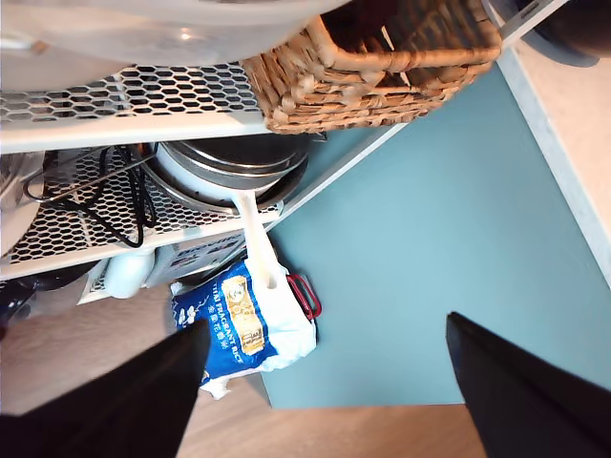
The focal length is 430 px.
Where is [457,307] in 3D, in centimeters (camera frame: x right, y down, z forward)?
(18.5, 9.2, 56.6)

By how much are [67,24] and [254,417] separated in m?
1.06

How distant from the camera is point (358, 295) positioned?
0.73 meters

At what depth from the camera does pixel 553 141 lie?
41.6cm

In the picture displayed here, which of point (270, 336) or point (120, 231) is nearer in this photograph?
point (120, 231)

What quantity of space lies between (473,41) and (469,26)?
0.01 metres

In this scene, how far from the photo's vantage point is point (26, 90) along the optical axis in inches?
9.64

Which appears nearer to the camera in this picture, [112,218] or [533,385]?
[533,385]

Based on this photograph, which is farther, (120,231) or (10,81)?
(120,231)

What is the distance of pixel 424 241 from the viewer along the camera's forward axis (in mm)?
583

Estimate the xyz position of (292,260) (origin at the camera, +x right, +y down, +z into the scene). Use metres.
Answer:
(-0.048, 0.048, 0.881)

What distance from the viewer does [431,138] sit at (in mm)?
535

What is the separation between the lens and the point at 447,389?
622mm

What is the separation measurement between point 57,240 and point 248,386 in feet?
2.27

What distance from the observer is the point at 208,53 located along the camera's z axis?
0.18 meters

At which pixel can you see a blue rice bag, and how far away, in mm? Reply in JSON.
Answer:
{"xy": [239, 329], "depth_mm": 909}

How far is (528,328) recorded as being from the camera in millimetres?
489

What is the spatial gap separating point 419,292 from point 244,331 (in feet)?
1.42
